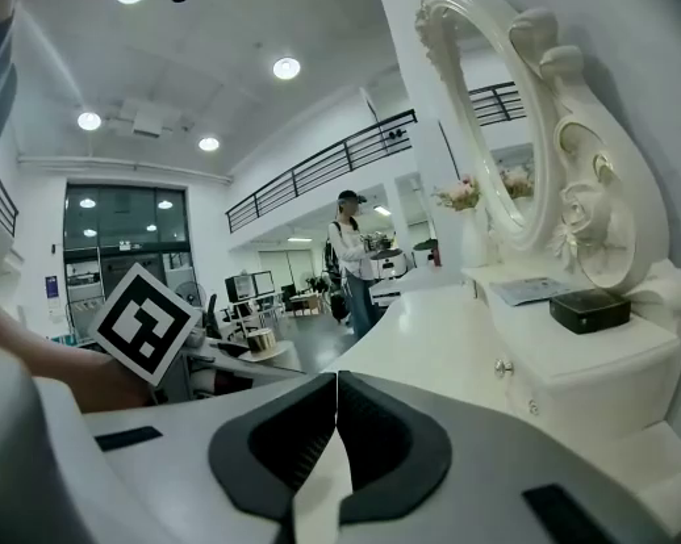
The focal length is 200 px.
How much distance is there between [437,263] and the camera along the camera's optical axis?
1.884 metres

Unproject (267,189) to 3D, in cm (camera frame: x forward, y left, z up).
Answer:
(486.4, 192.4, 218.0)

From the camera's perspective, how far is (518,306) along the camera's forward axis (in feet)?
0.651

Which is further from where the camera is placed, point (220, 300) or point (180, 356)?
point (220, 300)

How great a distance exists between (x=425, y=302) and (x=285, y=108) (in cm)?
530.1

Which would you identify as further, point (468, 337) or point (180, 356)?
point (468, 337)

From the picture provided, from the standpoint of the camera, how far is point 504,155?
8.783 ft

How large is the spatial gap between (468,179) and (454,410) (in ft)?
2.535

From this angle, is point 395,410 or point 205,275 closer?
point 395,410

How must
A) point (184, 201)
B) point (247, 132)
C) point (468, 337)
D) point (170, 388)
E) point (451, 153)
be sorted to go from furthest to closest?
point (184, 201), point (247, 132), point (451, 153), point (468, 337), point (170, 388)

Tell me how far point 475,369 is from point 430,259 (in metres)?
2.427

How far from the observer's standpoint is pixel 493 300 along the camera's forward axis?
25.7 centimetres

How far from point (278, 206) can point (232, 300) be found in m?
2.558

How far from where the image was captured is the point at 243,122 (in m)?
3.959

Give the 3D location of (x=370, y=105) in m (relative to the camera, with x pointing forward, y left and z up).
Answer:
(3.508, -0.639, 3.555)

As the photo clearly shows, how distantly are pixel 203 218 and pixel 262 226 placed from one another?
1980 millimetres

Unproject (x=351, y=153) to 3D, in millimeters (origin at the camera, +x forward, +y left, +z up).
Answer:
(3715, -233, 2436)

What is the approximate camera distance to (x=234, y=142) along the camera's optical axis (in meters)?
4.459

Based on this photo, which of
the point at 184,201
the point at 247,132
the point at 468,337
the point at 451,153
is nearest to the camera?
the point at 468,337

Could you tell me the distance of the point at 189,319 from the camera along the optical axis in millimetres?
121

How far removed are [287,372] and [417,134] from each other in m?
1.686

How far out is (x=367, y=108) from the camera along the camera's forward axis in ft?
11.418

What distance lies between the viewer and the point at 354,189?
3.709 m
